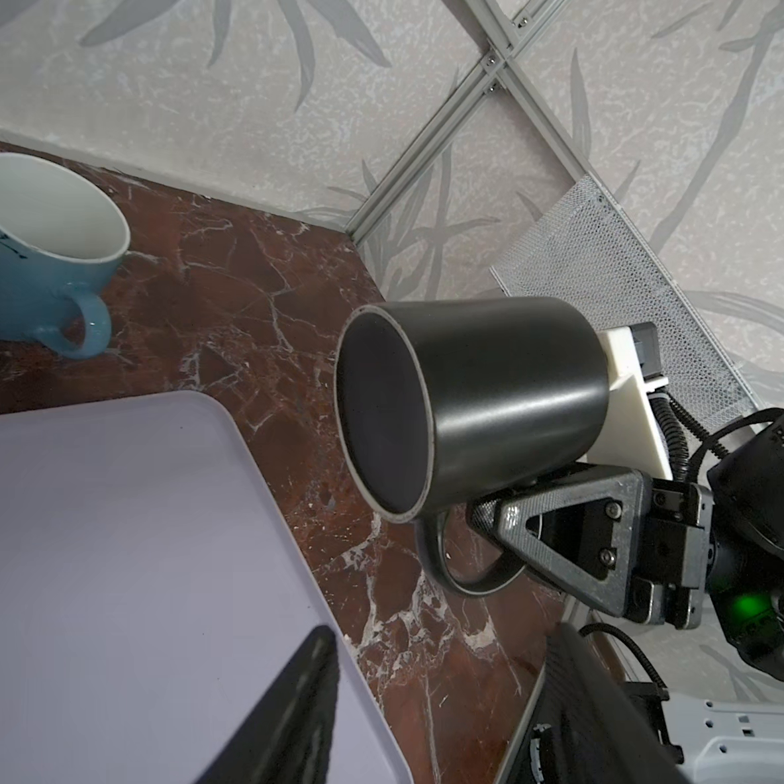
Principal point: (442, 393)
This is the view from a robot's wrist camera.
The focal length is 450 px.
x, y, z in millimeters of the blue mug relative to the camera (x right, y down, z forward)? (-239, -78, 265)
